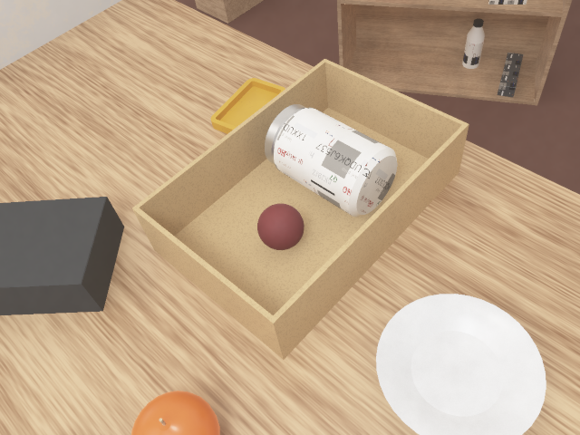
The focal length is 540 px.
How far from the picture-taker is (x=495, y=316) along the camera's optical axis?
0.493 meters

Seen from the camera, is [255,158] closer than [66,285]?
No

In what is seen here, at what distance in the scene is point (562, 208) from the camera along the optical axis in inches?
22.73

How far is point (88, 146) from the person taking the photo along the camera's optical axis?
2.366 ft

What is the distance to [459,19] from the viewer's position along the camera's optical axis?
1.734m

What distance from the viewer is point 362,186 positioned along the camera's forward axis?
1.768 ft

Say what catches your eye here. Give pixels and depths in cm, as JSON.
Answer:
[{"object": "jar", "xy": [331, 159], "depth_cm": 55.2}, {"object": "plate", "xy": [460, 368], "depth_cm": 47.9}, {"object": "tray", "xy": [244, 103], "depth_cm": 73.6}, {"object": "ball", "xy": [280, 227], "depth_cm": 54.3}]

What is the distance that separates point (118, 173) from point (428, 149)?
15.16 inches

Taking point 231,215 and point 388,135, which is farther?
point 388,135

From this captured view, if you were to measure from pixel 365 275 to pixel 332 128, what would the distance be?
0.159 metres

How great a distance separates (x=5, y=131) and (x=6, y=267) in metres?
0.305

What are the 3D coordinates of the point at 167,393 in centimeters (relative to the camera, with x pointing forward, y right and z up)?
(44.1, -10.1, -14.5)

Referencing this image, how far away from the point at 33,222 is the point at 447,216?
446 mm

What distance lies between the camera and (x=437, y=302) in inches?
19.98

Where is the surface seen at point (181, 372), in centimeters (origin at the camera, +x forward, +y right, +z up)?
(50.8, -10.3, -14.7)

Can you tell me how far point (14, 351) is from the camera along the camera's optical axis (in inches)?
21.32

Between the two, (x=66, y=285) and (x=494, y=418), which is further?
(x=66, y=285)

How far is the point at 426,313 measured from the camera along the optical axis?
0.505 metres
